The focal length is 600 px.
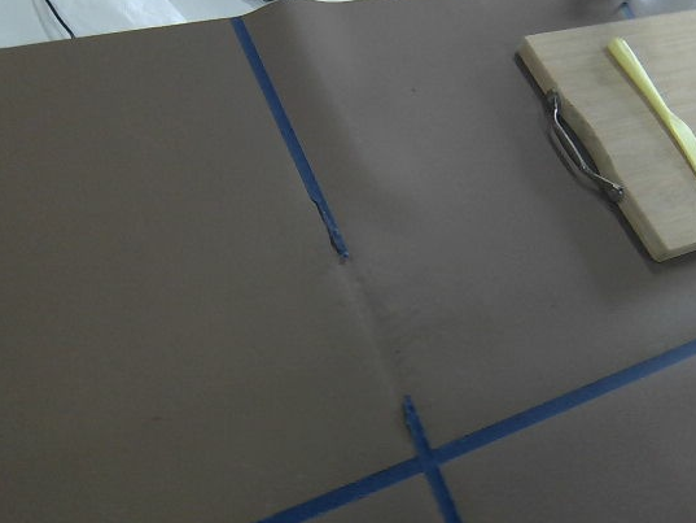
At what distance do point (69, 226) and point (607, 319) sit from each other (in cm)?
38.1

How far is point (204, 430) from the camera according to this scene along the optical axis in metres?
0.36

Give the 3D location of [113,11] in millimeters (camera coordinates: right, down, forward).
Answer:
(-234, -249, 616)

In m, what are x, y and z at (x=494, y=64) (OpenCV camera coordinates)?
(0.132, -0.178, 0.544)

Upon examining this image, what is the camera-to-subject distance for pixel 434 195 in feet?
1.52

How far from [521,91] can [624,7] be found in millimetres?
191

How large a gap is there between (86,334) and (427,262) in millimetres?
230

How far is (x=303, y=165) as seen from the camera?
45.9 centimetres

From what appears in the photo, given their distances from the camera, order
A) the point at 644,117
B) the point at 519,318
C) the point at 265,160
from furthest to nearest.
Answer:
the point at 644,117 > the point at 265,160 > the point at 519,318

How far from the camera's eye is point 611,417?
1.305 ft

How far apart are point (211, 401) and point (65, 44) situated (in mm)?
311

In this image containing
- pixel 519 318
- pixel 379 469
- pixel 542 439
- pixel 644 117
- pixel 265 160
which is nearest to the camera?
pixel 379 469

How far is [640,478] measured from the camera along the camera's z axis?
0.38 m

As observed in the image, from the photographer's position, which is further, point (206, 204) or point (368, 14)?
point (368, 14)

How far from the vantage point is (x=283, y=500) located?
34.3 cm

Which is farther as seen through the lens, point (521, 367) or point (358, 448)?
point (521, 367)

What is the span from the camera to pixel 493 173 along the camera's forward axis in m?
0.48

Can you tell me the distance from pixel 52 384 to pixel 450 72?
0.40 metres

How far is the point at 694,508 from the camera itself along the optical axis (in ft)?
1.23

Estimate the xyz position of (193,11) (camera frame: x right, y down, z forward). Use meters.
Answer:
(-0.159, -0.259, 0.637)

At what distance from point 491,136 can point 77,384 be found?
0.36m

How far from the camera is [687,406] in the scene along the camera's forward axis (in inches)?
16.08
